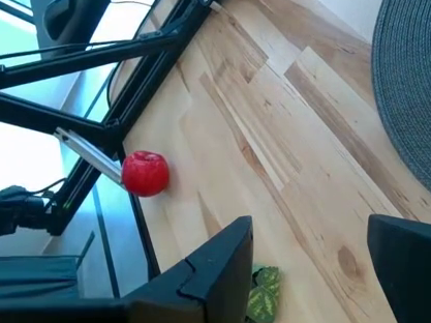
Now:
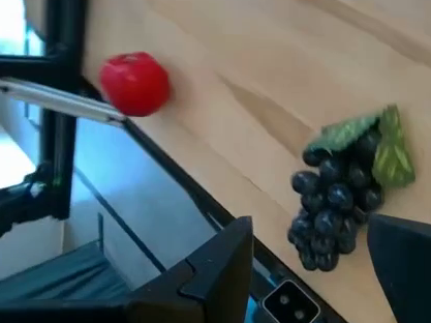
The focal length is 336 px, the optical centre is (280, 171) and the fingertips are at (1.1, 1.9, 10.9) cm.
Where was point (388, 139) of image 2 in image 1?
[262, 287]
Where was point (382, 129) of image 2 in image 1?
[258, 280]
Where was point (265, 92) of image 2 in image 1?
[215, 213]
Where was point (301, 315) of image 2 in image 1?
out of view
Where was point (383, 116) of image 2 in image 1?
[263, 272]
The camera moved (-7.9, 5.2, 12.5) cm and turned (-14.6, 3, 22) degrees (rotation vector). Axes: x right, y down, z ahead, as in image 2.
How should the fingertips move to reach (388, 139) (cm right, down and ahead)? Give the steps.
In image 1: (262, 287)
Lens distortion: small
Without the rotation = (262, 287) rotated by (14.6, -3, -22) degrees = (273, 201)
Disparity in x = 273 - 388 = -115 px
Pixels from centre = 273 - 280 = -7 px
Depth = (focal length × move right - pixels from centre × move ahead) / disparity = (336 × (-7.9) - (-7) × 12.5) / (-115) = (-2654.4 - (-87.5)) / (-115) = -2566.9 / (-115) = 22.3 cm
Right of the camera = (x - centre x) × depth / focal length = (388 - 280) × 22.3 / 336 = 7.2 cm
Down from the camera = (y - centre y) × depth / focal length = (139 - 171) × 22.3 / 336 = -2.1 cm
From the fingertips = (right, down, depth) - fingertips = (7.2, -2.1, 22.3) - (1.1, 1.9, 10.9) = (6.1, -4.0, 11.4) cm
Would closing now pinch that exact spot? no
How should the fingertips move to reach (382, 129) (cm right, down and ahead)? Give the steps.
In image 1: (258, 280)
Lens distortion: small
Without the rotation = (258, 280) rotated by (14.6, -3, -22) degrees = (267, 196)
Disparity in x = 267 - 382 = -115 px
Pixels from centre = 267 - 280 = -13 px
Depth = (focal length × move right - pixels from centre × move ahead) / disparity = (336 × (-7.9) - (-13) × 12.5) / (-115) = (-2654.4 - (-162.5)) / (-115) = -2491.9 / (-115) = 21.7 cm
Right of the camera = (x - centre x) × depth / focal length = (382 - 280) × 21.7 / 336 = 6.6 cm
Down from the camera = (y - centre y) × depth / focal length = (129 - 171) × 21.7 / 336 = -2.7 cm
From the fingertips = (right, down, depth) - fingertips = (6.6, -2.7, 21.7) - (1.1, 1.9, 10.9) = (5.5, -4.6, 10.8) cm
Would closing now pinch that exact spot? no
